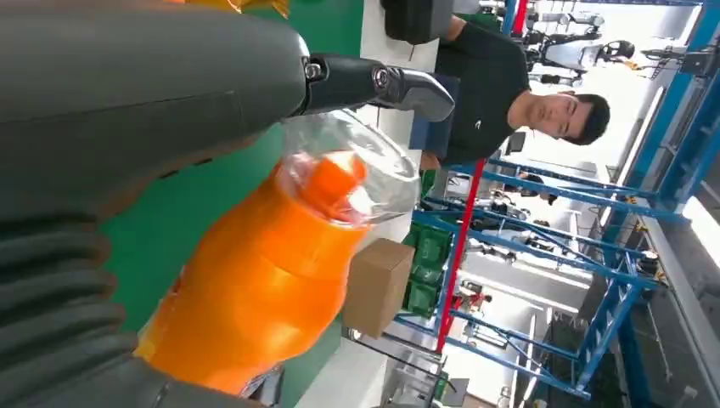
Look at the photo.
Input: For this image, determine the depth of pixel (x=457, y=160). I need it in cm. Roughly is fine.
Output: 147 centimeters
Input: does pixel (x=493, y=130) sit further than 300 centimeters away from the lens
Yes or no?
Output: No
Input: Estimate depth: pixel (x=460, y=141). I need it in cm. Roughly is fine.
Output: 140 centimeters
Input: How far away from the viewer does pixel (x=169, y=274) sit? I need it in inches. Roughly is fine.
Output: 16 inches
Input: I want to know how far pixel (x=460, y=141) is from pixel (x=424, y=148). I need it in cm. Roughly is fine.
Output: 31 centimeters
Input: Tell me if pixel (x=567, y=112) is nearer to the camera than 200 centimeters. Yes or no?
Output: Yes
